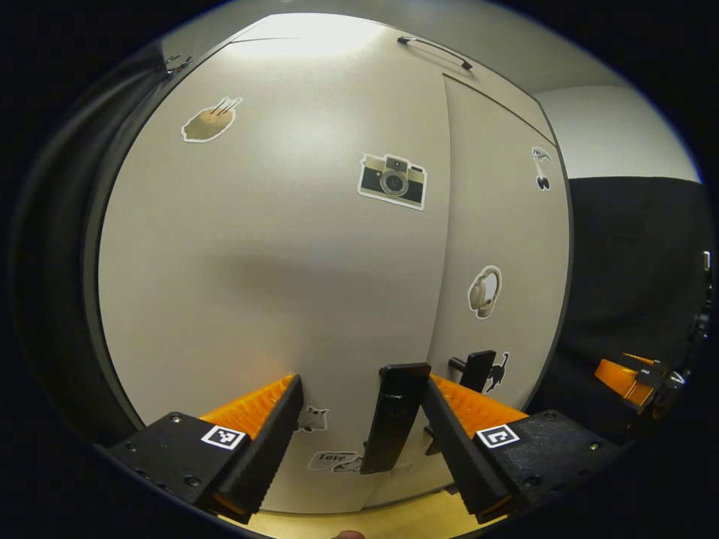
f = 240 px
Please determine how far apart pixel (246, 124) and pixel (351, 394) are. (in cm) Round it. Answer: 22 cm.
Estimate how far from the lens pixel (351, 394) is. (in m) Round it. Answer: 0.15 m.
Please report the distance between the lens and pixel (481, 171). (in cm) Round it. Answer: 18 cm.
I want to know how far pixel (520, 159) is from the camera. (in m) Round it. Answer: 0.21 m.
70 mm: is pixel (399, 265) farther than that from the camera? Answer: Yes.
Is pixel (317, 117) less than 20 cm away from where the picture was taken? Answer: Yes.
